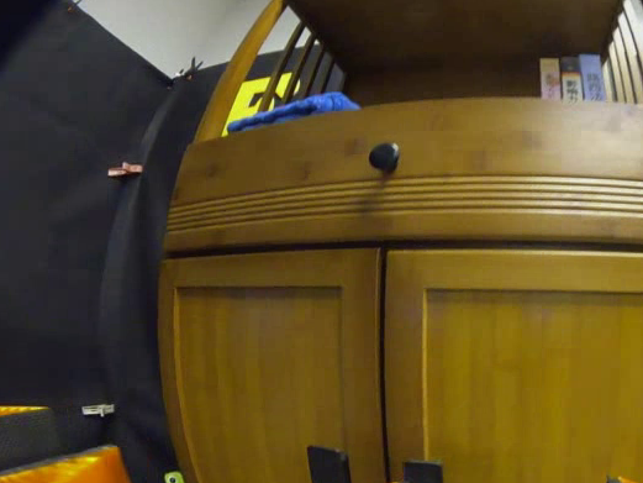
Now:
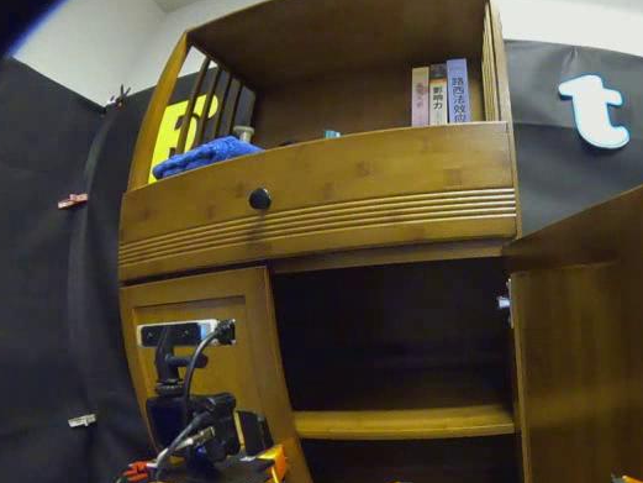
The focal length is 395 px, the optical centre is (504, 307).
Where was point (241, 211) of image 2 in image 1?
[352, 173]
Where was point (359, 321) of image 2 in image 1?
hidden
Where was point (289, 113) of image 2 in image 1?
[387, 98]
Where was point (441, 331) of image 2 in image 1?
hidden
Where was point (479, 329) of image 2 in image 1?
hidden
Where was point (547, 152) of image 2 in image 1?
out of view
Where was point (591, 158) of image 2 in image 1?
out of view
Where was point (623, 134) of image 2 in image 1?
out of view
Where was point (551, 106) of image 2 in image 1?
out of view
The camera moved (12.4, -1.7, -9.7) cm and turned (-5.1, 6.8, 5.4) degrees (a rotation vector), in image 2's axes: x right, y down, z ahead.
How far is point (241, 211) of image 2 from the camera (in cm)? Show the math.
Same point in image 1: (352, 173)
Lens distortion: too large to triangulate
Estimated depth: about 37.4 cm
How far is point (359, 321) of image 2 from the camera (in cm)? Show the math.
Same point in image 1: hidden, so can't triangulate
Estimated depth: about 78.8 cm
